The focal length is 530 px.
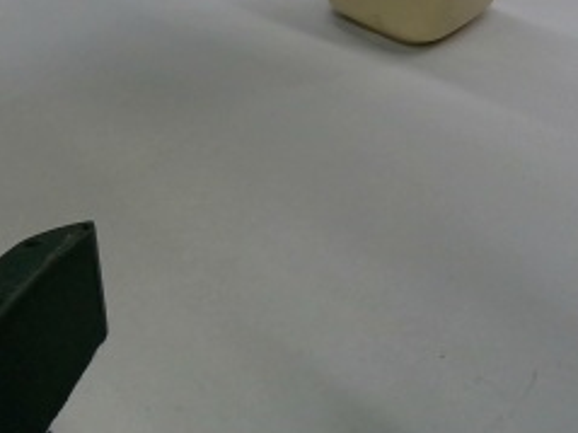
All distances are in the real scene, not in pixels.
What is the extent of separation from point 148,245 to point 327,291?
6.9 cm

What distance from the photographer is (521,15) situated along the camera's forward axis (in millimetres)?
309

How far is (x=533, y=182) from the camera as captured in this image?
212mm

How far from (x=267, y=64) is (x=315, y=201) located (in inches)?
4.16

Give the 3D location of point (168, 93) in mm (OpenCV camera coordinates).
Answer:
(-60, -62, 263)

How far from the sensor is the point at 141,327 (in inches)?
6.76

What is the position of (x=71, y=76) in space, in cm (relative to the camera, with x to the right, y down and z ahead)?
(-11.5, -7.4, 27.7)

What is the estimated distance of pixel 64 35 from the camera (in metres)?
0.307

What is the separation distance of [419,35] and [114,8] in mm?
190

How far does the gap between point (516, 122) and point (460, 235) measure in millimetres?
80

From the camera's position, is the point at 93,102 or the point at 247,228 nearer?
the point at 247,228

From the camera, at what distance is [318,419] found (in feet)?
0.490

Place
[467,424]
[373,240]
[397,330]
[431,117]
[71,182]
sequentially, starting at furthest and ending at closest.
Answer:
1. [431,117]
2. [71,182]
3. [373,240]
4. [397,330]
5. [467,424]

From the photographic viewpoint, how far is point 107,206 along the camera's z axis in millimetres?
210

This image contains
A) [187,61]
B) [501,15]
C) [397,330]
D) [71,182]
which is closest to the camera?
[397,330]

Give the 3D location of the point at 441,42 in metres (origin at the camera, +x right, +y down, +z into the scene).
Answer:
(0.085, -0.097, 0.289)

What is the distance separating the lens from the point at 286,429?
14.8cm

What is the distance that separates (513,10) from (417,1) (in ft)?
0.296

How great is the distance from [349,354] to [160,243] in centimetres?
8.1

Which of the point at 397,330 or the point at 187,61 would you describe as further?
the point at 187,61

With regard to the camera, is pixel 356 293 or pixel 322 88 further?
pixel 322 88

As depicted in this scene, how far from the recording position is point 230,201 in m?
0.209

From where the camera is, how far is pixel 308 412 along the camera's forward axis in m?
0.151
